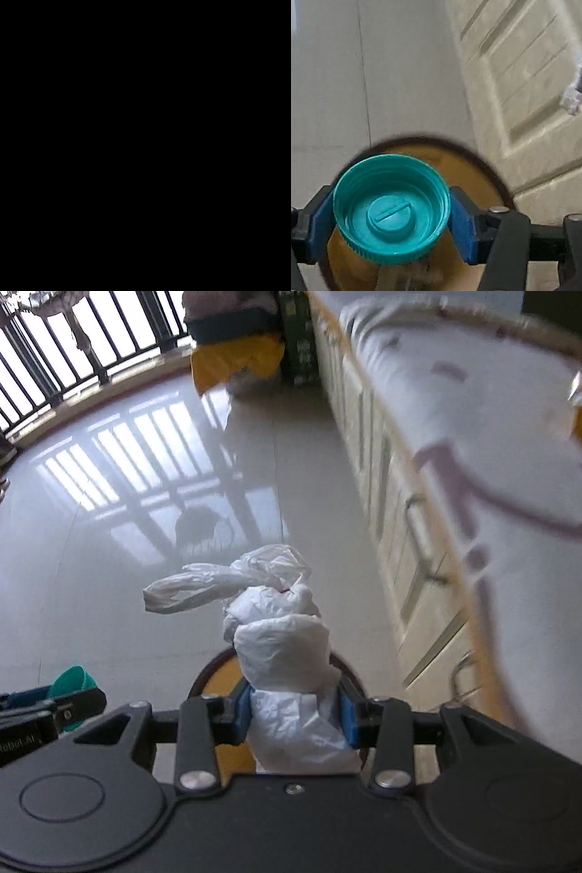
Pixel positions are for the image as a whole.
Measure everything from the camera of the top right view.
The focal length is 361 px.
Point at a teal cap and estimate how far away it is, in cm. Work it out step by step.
Position in the image: (391, 210)
Edge pixels: (355, 253), (424, 163)
Size in the image = √((424 - 355)² + (253 - 163)²) = 113 px
Actual size ≈ 4.4 cm
Depth = focal length × actual size / size in the image = 361 × 4.4 / 113 = 14.1 cm
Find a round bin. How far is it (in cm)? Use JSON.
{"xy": [494, 184], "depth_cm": 42.5}
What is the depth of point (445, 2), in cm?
83.8
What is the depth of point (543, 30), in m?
0.481
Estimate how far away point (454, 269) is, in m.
0.511
